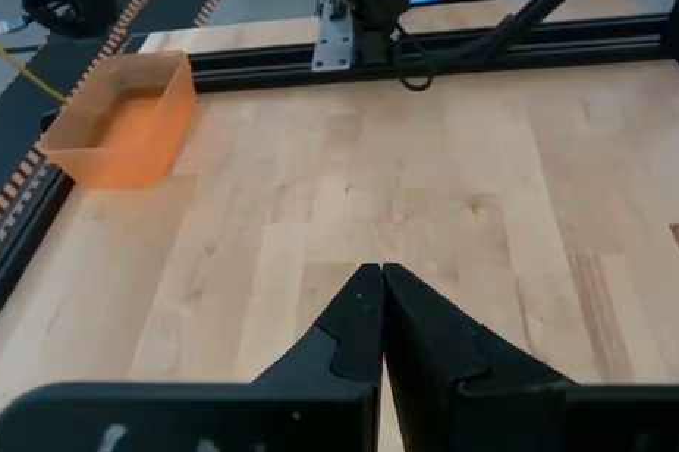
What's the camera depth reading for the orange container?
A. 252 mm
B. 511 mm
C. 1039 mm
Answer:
B. 511 mm
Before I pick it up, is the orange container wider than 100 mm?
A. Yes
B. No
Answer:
A. Yes
